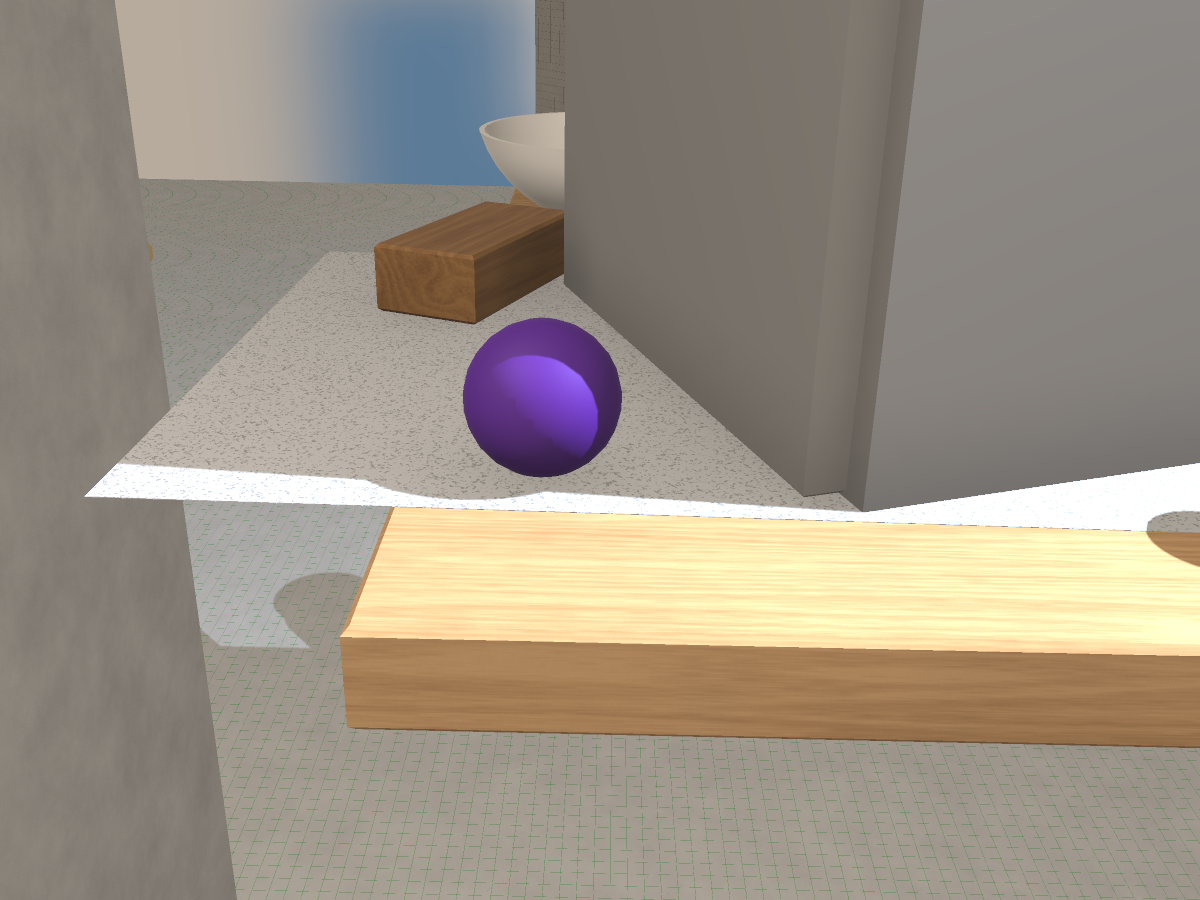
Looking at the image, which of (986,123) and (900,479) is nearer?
(986,123)

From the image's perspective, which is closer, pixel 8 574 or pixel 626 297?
pixel 626 297

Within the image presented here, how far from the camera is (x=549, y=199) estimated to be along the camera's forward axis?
65.0 cm

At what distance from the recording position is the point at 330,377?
43.2 centimetres

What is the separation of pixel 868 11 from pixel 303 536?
1.881 metres

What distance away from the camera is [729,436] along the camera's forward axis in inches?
15.28

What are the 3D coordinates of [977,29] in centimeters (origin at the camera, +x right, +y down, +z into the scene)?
(9.3, -10.3, 29.1)

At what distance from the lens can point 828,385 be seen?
1.079ft

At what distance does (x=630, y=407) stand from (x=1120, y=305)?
0.158m

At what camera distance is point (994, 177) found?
309 millimetres

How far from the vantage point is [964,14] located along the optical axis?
0.289m

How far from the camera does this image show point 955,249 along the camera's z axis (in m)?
0.314

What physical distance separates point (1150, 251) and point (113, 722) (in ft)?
2.309

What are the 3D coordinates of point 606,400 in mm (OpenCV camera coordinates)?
(2, -14, 338)

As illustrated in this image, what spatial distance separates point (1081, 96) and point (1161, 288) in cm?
6.8

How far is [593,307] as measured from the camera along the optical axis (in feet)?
1.653

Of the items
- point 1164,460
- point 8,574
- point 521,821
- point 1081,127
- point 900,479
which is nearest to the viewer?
point 1081,127

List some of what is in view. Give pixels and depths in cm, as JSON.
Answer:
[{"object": "ball", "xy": [542, 397], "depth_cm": 32.8}]
